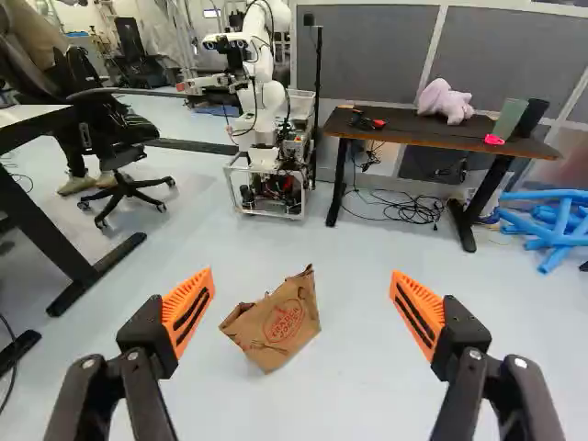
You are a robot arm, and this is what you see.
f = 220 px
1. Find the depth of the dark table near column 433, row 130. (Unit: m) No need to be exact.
1.2 metres
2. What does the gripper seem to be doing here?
Reaching to pick something up
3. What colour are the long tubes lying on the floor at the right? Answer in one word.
Blue
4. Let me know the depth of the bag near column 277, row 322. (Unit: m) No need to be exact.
0.8 metres
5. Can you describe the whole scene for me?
A gripper with two orange-tipped fingers is open over a crumpled brown paper bag on a pale floor. Behind it is a lab-like room with a white robot arm on a wheeled-looking base, a dark-topped table holding a pink plush-like item, and a tangle of cables below. Someone's legs and an office chair are on the left, and blue tubes lie on the right.
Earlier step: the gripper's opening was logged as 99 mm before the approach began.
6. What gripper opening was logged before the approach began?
The gripper opening was logged as 99 mm.
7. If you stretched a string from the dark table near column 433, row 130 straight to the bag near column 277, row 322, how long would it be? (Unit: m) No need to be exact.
1.2 metres
